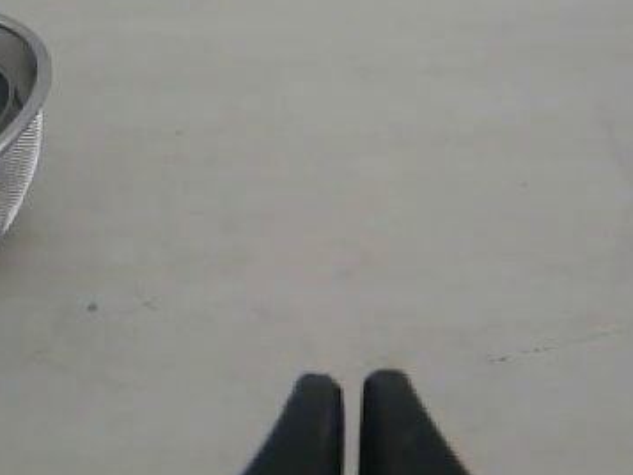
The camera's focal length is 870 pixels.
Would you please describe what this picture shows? A mostly empty pale surface is seen from above, with part of a round metal mesh container at the left edge and two dark gripper fingers at the bottom.
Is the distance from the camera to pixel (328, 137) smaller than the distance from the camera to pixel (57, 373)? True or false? false
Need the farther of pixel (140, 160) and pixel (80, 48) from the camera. pixel (80, 48)
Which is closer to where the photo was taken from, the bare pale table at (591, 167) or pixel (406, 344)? pixel (406, 344)
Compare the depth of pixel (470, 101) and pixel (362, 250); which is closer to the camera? pixel (362, 250)
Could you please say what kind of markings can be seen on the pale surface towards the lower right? A thin, broken dark line
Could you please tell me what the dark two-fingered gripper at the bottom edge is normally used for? Grasping and holding objects
